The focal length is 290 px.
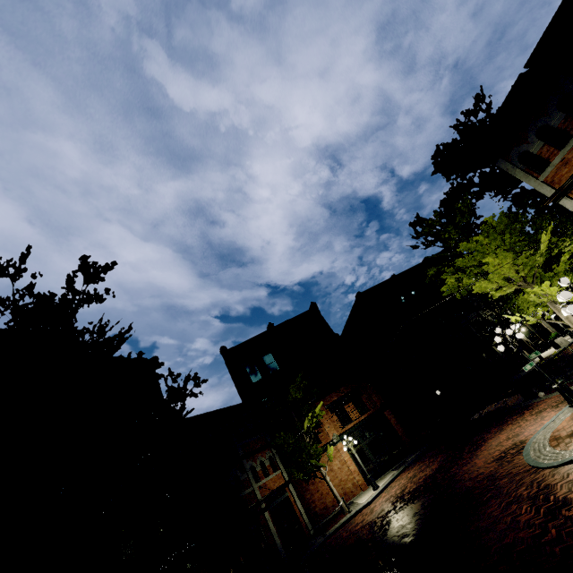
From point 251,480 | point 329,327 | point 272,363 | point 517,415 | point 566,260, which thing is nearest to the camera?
point 566,260

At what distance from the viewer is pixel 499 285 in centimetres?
1269

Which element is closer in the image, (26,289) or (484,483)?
(26,289)

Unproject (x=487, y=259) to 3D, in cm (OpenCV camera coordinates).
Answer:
(859, -117, 1224)

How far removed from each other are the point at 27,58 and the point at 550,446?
12527 cm

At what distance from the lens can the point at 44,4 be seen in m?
78.9

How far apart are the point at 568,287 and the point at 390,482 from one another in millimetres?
17252

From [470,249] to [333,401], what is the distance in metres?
17.2

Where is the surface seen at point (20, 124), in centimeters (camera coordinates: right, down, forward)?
(-7345, -4456, 7900)

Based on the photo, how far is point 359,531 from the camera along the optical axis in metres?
14.2

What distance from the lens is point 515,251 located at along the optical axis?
1208 cm

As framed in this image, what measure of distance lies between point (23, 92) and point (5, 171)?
22.9 m

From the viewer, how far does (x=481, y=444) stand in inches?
574

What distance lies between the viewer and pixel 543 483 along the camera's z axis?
791 centimetres

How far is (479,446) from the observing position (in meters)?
14.5

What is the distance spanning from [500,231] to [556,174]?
8.79ft

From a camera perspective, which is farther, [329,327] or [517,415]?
[329,327]

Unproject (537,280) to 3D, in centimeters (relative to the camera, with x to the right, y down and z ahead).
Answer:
(1157, -27, 1320)

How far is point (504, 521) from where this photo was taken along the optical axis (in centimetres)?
746

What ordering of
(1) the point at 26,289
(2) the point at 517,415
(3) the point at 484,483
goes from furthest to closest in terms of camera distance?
(2) the point at 517,415
(3) the point at 484,483
(1) the point at 26,289

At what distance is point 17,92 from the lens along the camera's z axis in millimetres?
77688

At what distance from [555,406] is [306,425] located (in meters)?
13.3

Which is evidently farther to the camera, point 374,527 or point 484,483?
point 374,527
